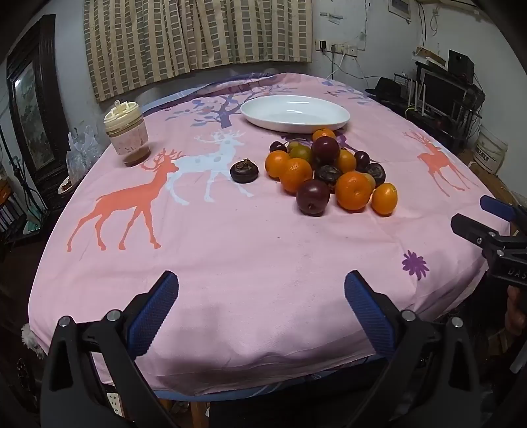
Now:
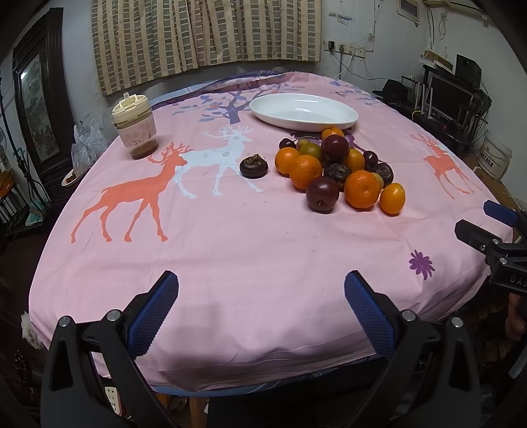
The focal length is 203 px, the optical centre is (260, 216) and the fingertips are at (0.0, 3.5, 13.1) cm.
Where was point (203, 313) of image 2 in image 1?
[199, 318]
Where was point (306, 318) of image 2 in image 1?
[299, 323]
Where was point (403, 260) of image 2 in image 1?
[398, 261]
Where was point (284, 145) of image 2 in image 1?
[275, 148]
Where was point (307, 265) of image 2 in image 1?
[301, 269]
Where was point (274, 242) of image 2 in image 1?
[266, 247]
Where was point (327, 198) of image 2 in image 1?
[318, 201]
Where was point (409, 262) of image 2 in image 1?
[402, 263]
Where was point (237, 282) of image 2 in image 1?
[231, 288]
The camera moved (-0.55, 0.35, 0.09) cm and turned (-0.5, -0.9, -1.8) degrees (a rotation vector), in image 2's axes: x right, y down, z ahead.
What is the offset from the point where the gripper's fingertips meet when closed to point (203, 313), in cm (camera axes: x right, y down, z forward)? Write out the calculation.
Match in image 1: (199, 318)
Lens distortion: too large to triangulate
Estimated depth ≈ 14.7 cm
Right of the camera ≈ -4.6 cm
Down from the camera ≈ 7.9 cm
From the fingertips = (right, down, depth) − fingertips = (-4.6, 7.9, 14.7) − (0.0, 3.5, 13.1) = (-4.6, 4.4, 1.6) cm
Would closing now pinch that exact spot? no
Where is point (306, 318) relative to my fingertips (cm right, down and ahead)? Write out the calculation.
Match in image 1: (299, 323)
Lens distortion: too large to triangulate
Estimated depth ≈ 13.9 cm
Right of the camera ≈ 3.5 cm
Down from the camera ≈ 7.8 cm
From the fingertips = (right, down, depth) − fingertips = (3.5, 7.8, 13.9) − (0.0, 3.5, 13.1) = (3.5, 4.3, 0.8) cm
Would closing now pinch that exact spot? no
